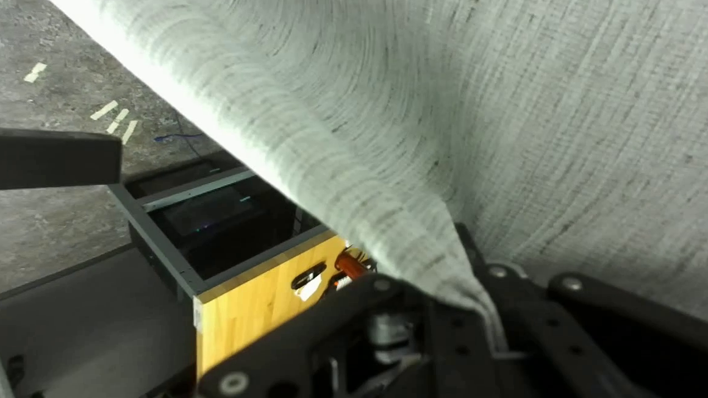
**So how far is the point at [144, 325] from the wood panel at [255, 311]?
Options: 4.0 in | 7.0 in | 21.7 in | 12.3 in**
21.7 in

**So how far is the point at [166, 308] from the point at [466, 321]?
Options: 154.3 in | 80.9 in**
80.9 in

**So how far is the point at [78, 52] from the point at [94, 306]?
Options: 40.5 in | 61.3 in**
40.5 in

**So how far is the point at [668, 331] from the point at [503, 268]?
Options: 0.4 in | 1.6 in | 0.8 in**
1.6 in

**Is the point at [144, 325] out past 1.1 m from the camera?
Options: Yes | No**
Yes

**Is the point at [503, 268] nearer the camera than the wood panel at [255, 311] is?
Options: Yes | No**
Yes

